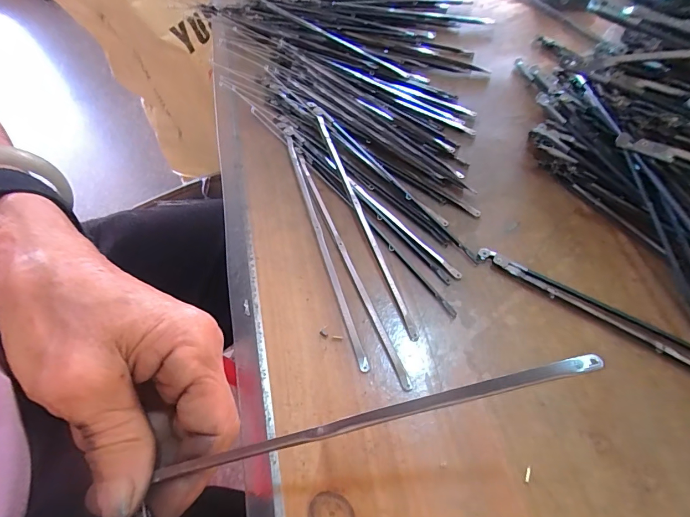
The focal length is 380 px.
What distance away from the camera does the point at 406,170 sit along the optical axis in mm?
262

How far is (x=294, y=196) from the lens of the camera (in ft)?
0.856

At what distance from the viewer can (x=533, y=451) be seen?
0.174m

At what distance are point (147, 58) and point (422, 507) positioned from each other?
88.1 centimetres

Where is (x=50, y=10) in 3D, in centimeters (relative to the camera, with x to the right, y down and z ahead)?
(-131.2, -110.2, 166.8)

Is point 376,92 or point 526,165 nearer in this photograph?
point 526,165

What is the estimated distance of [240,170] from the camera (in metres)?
0.276

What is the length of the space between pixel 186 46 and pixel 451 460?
785 millimetres

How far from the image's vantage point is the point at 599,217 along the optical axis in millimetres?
236

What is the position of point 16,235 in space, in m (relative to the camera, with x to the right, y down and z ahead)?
(-0.139, -0.010, 0.158)

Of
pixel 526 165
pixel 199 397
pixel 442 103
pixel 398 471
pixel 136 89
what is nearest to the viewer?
pixel 199 397

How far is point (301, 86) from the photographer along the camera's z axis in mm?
309

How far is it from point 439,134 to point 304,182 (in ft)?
0.355

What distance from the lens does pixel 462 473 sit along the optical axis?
6.78 inches

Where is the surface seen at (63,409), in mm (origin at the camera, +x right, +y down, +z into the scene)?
(-102, 55, 136)

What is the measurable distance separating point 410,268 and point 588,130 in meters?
0.149

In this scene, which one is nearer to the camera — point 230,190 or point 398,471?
point 398,471

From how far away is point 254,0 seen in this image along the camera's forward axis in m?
0.356

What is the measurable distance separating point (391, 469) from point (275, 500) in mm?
55

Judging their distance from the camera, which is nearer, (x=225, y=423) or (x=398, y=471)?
(x=225, y=423)

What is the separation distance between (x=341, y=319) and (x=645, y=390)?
0.154 m

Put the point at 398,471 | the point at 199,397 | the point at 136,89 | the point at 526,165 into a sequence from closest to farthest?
1. the point at 199,397
2. the point at 398,471
3. the point at 526,165
4. the point at 136,89

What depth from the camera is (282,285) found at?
228mm
